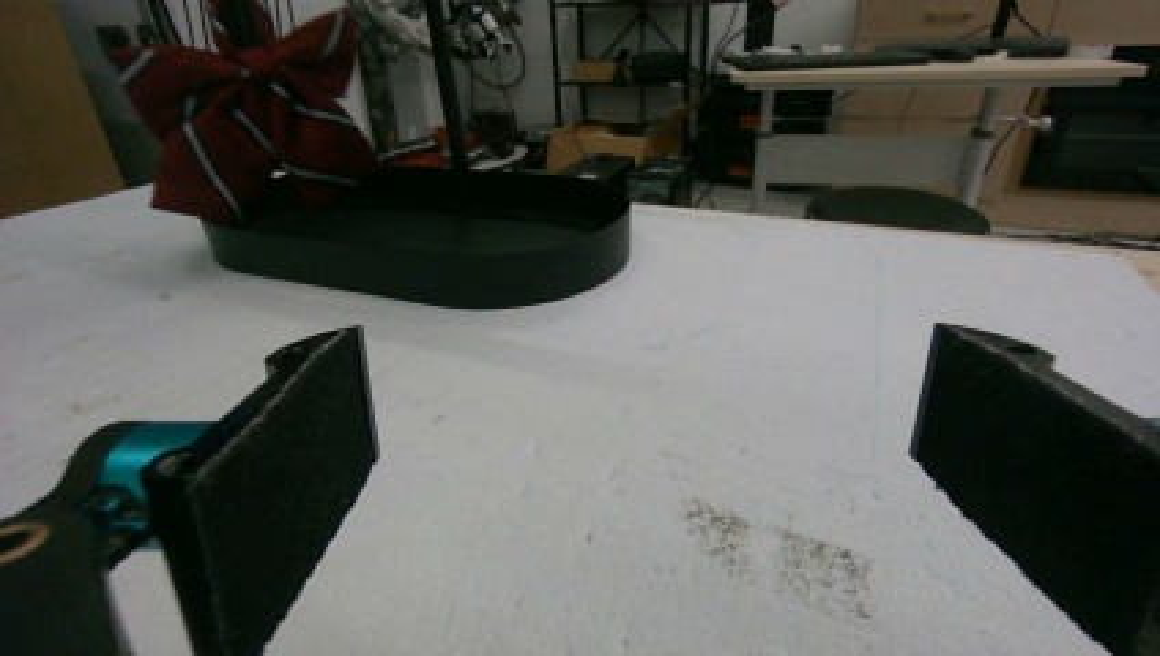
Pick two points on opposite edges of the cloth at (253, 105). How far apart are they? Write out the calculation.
Actual size ≈ 12.1 cm
Opposite edges: (151, 130), (345, 84)
Apparent size = √((345 - 151)² + (130 - 84)²) = 199 px
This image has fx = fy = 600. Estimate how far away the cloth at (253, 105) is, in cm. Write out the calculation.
Distance from the camera = focal length × actual size / apparent size = 600 × 12.1 / 199 = 36.5 cm
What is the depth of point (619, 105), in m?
3.15
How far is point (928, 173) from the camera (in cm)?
174.4
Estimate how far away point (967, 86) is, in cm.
121.4
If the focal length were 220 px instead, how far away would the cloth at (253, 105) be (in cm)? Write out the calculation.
Distance from the camera = focal length × actual size / apparent size = 220 × 12.1 / 199 = 13.4 cm
